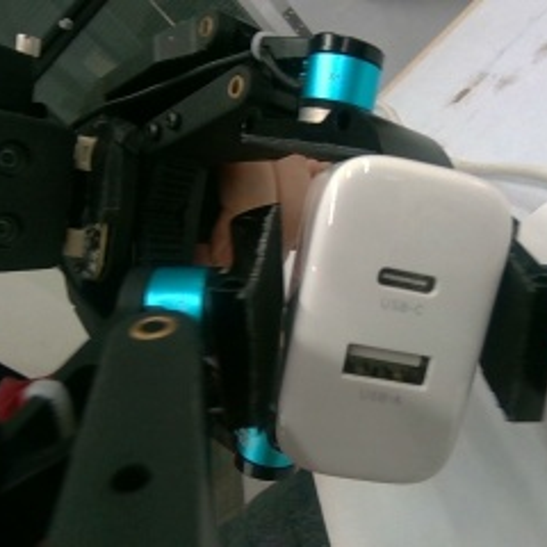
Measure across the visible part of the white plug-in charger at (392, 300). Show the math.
Physical size ~ 6.1 cm
Endpoints: (359, 477), (419, 164)
Apparent size = sqrt((419 - 359)**2 + (477 - 164)**2) = 319 px
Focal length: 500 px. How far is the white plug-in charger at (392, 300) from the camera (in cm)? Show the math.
Depth = focal length * physical size / apparent size = 500 * 6.1 / 319 = 9.6 cm
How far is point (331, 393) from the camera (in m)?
0.09
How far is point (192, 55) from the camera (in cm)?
12.5
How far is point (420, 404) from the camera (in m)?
0.09
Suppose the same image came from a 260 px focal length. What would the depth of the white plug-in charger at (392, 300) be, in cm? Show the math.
Depth = focal length * physical size / apparent size = 260 * 6.1 / 319 = 5.0 cm
